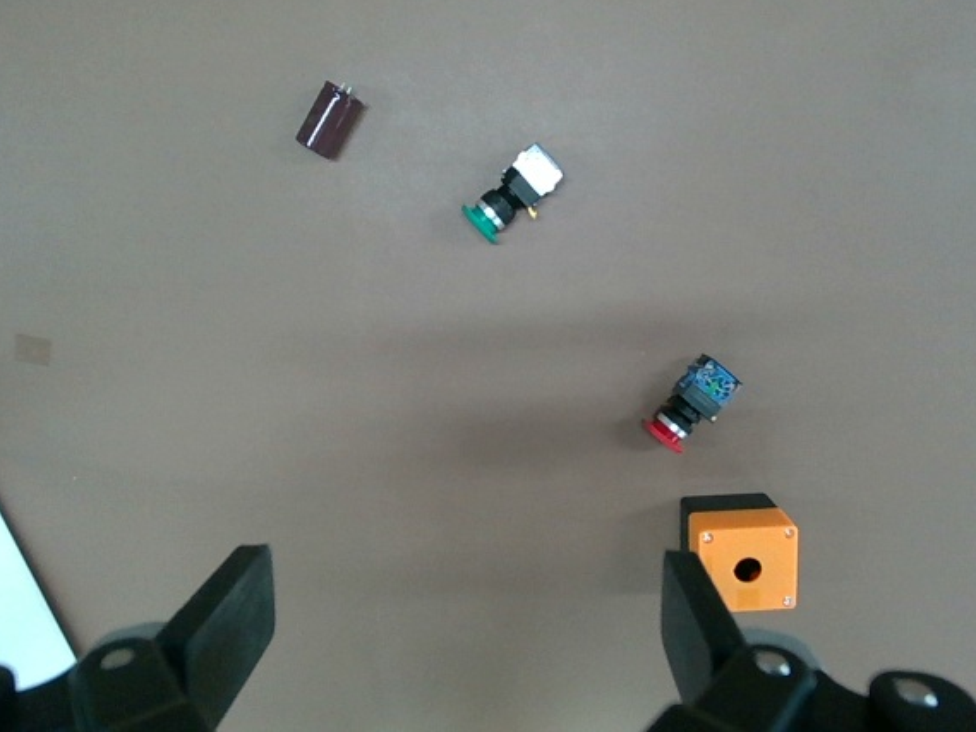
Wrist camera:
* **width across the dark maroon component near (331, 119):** 1.3 inches.
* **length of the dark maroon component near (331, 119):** 2.1 inches.
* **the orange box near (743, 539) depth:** 20.1 inches.
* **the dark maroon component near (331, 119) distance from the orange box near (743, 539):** 17.7 inches.
